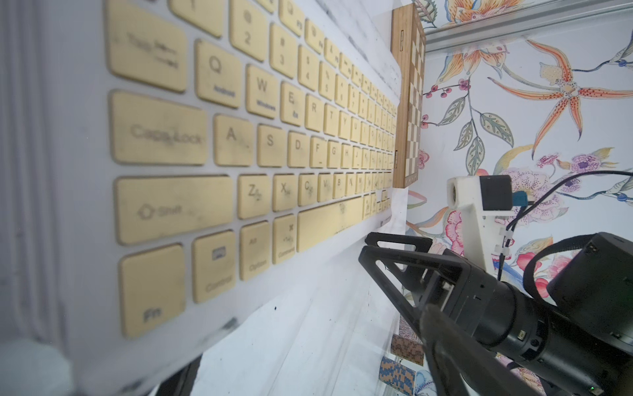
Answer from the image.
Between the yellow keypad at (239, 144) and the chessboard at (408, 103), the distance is 320 mm.
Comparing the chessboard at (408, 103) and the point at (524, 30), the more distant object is the point at (524, 30).
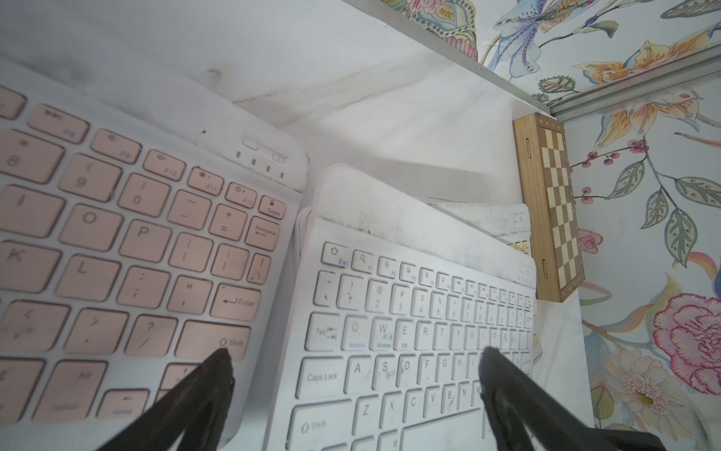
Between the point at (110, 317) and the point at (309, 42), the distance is 172 mm.
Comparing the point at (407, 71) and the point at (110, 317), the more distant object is the point at (407, 71).
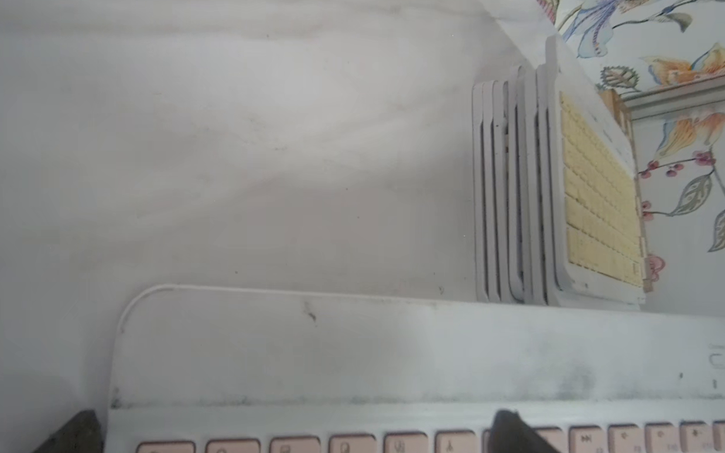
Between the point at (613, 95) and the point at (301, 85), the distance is 527 mm.
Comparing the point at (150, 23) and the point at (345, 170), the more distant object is the point at (345, 170).
